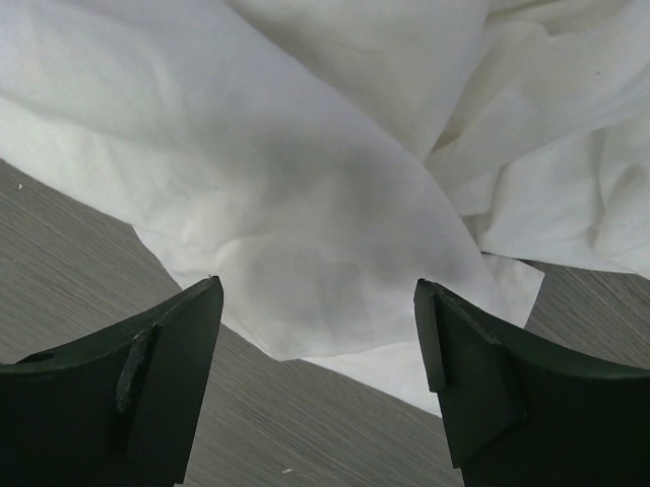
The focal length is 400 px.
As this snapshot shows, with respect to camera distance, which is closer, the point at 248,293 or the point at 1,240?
the point at 248,293

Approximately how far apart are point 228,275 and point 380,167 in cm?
7.8

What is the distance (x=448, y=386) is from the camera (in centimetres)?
11.8

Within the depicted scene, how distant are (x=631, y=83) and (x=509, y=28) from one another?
53 millimetres

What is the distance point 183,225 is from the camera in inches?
6.36

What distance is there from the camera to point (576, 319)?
210mm

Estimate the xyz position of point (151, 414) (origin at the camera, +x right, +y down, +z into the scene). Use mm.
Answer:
(-41, 40, 93)

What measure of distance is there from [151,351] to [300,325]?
89 mm

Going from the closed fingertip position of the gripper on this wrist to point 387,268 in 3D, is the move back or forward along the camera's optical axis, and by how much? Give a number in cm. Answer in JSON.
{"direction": "forward", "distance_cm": 1.9}

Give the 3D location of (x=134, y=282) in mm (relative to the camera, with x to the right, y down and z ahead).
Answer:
(-110, 23, 227)

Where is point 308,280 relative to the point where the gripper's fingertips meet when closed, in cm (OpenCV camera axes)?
(-0.5, -0.2, 2.0)

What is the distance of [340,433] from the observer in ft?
0.87

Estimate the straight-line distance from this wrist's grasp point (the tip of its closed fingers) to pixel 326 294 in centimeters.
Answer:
2.3

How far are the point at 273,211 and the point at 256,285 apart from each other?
0.114 feet

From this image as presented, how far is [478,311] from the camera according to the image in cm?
10.9

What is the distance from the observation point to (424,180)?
0.498ft

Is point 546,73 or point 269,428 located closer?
point 546,73

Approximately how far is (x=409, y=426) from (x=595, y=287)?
0.458 ft

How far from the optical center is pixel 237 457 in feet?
0.95

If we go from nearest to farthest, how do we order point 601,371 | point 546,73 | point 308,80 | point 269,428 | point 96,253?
point 601,371
point 308,80
point 546,73
point 96,253
point 269,428

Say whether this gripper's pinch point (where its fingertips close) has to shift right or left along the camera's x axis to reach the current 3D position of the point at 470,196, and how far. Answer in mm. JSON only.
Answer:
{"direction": "right", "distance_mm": 71}

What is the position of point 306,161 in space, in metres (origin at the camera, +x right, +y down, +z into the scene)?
(-0.007, -0.029, 0.144)

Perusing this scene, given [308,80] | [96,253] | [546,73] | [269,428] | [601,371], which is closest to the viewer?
[601,371]

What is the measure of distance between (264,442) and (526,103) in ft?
0.86

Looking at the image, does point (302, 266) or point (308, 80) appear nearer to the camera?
point (308, 80)

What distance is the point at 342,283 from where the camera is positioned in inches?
6.73

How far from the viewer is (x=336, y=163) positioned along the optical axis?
14.5cm
